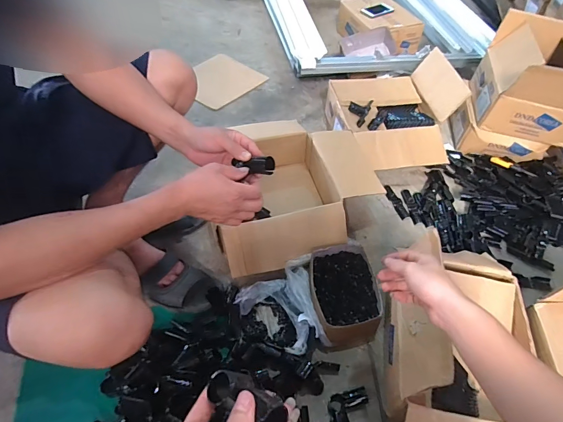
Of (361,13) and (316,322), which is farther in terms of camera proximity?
(361,13)

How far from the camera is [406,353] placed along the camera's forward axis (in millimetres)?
656

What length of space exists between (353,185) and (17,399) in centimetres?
84.3

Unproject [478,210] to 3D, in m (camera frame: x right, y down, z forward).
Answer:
(0.579, -0.002, 0.979)

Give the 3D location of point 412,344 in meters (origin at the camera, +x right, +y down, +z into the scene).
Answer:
(0.251, 0.253, 0.650)

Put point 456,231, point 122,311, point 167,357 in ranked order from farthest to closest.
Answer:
point 456,231 > point 167,357 > point 122,311

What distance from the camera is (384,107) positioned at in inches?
46.28

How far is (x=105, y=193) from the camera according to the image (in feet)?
2.82

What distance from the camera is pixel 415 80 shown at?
4.027 ft

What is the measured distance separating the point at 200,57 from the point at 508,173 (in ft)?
4.06

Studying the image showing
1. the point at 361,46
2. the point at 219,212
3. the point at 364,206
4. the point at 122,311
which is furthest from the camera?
the point at 361,46

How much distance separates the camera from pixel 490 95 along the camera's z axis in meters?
1.04

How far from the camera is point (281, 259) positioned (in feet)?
2.89

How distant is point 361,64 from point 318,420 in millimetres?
1125

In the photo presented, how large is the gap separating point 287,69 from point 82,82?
948 millimetres

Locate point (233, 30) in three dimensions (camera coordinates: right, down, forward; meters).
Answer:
(-0.207, -0.825, 1.669)

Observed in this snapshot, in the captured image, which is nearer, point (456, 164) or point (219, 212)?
point (219, 212)

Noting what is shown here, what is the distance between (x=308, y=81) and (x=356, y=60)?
244 mm

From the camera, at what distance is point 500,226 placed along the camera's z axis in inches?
38.10

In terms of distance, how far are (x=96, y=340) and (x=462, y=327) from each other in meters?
0.46

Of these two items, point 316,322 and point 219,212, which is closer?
point 219,212

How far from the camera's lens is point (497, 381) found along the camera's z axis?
366 millimetres

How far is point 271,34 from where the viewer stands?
64.54 inches
